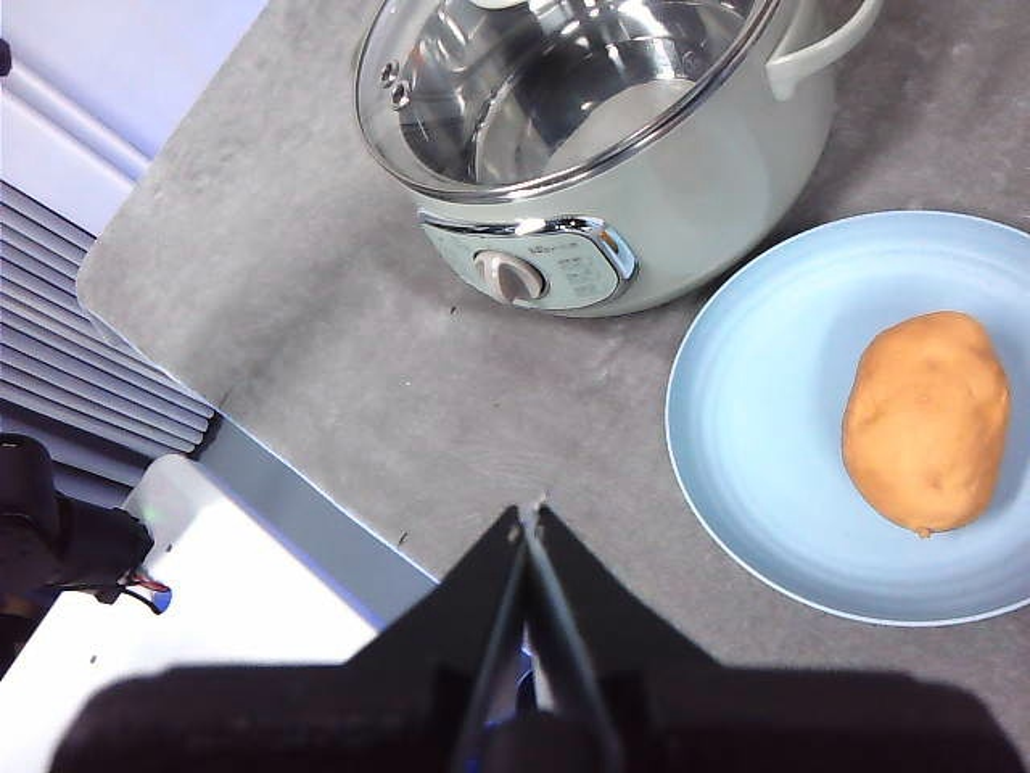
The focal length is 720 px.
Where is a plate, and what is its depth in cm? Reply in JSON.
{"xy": [757, 437], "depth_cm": 37.6}
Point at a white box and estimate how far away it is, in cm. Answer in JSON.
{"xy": [243, 598], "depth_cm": 51.2}
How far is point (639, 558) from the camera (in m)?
0.383
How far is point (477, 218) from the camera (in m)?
0.363
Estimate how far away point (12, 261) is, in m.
1.330
